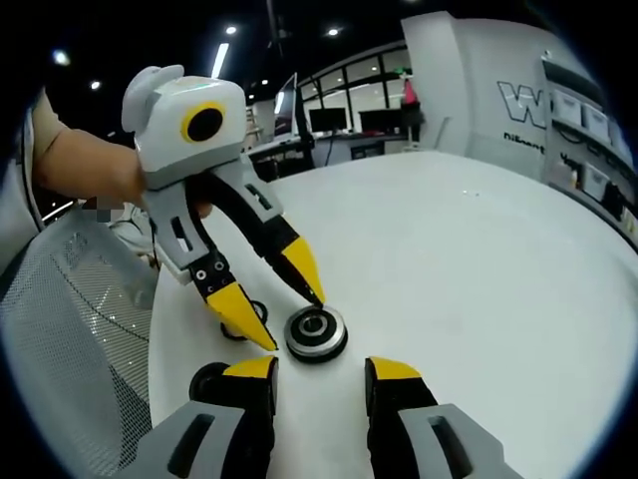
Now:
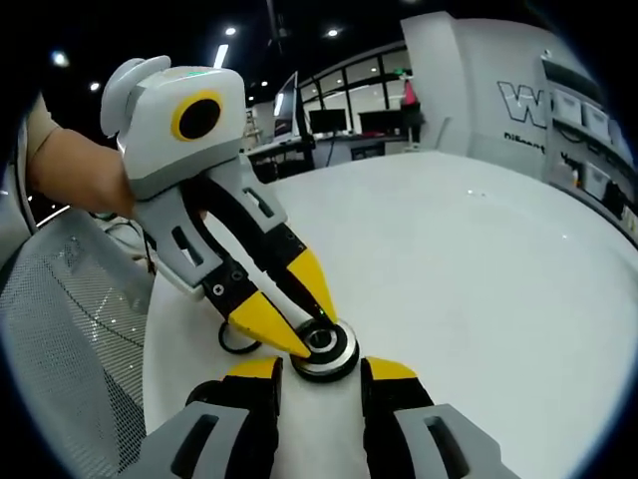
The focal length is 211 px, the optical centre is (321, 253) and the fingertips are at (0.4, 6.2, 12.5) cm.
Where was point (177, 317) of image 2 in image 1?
[181, 311]
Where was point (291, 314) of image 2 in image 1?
[286, 300]
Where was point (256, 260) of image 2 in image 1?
[255, 247]
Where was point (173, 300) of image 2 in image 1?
[176, 294]
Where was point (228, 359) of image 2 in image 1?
[228, 348]
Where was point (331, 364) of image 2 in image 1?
[321, 346]
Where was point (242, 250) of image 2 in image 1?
[243, 238]
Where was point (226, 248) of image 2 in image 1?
[215, 241]
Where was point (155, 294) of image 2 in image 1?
[159, 289]
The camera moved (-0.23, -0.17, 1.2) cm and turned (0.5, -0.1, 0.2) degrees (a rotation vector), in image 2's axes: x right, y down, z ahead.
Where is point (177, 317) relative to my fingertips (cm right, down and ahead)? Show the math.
Same point in image 1: (181, 311)
Lens distortion: too large to triangulate
Estimated depth ≈ 17.1 cm
Right of the camera ≈ -14.6 cm
Down from the camera ≈ 6.6 cm
Offset = (right, down, depth) - fingertips = (-14.6, 6.6, 17.1) - (0.4, 6.2, 12.5) = (-15.0, 0.4, 4.6) cm
Between the fingers? no
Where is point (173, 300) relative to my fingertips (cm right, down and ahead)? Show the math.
Same point in image 1: (176, 294)
Lens distortion: too large to triangulate
Estimated depth ≈ 19.4 cm
Right of the camera ≈ -16.9 cm
Down from the camera ≈ 5.4 cm
Offset = (right, down, depth) - fingertips = (-16.9, 5.4, 19.4) - (0.4, 6.2, 12.5) = (-17.3, -0.8, 6.9) cm
Between the fingers? no
